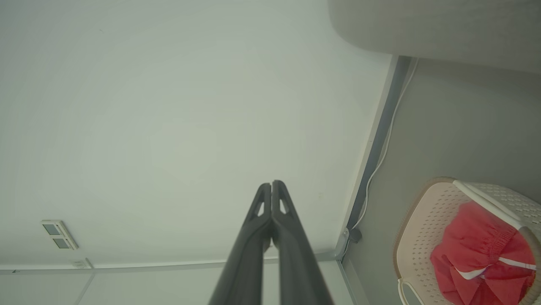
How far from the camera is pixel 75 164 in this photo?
0.706 meters

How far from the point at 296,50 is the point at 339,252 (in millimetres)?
904

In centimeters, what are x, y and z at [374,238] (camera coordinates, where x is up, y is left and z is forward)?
(-28.4, -42.9, 84.9)

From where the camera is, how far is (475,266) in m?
0.355

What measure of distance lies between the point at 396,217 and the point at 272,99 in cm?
58.2

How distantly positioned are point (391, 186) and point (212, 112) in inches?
26.40

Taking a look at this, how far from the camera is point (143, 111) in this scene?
2.109 feet

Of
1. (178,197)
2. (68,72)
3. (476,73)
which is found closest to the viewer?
(476,73)

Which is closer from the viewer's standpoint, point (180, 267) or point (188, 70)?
point (188, 70)

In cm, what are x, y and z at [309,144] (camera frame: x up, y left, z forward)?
(8.8, -14.5, 76.6)

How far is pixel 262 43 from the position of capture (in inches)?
23.30

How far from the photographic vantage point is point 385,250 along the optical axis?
77.8 cm

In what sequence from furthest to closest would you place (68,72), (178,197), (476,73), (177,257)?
(177,257)
(178,197)
(68,72)
(476,73)

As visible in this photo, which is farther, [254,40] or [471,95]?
[254,40]

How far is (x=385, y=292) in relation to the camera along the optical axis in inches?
30.30

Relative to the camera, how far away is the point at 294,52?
0.614 metres

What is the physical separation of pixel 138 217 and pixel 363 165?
0.928 meters

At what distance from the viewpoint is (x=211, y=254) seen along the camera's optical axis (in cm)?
98.4

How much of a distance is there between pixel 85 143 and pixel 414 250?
1015 mm

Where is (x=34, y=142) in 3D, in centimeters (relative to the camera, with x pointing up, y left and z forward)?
(8.6, 76.6, 64.8)

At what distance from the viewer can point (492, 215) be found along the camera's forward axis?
357 millimetres

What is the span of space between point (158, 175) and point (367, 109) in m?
0.782
